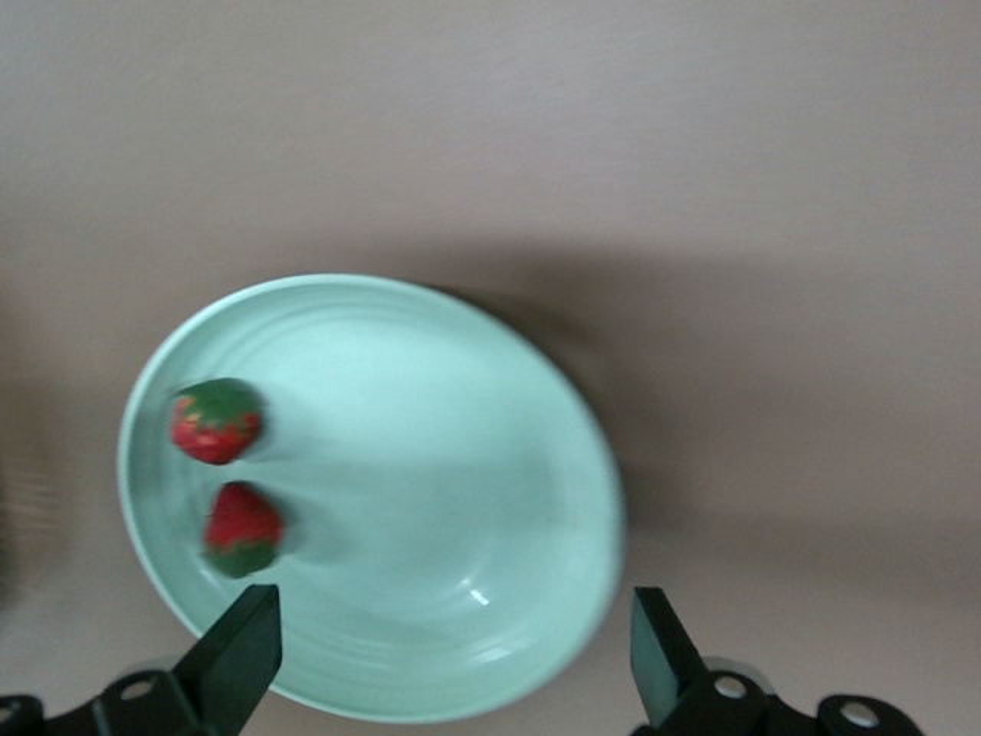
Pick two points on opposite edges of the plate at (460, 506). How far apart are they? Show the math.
Physical size ≈ 19.9 cm
Opposite edges: (160, 347), (583, 644)
Apparent size = √((583 − 160)² + (644 − 347)²) = 517 px
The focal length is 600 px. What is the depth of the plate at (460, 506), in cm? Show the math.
Distance from the camera = focal length × physical size ÷ apparent size = 600 × 19.9 ÷ 517 = 23.1 cm
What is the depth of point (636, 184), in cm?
20.6
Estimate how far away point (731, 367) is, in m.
0.223
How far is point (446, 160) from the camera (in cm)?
21.1
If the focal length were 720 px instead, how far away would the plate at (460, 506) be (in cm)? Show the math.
Distance from the camera = focal length × physical size ÷ apparent size = 720 × 19.9 ÷ 517 = 27.7 cm
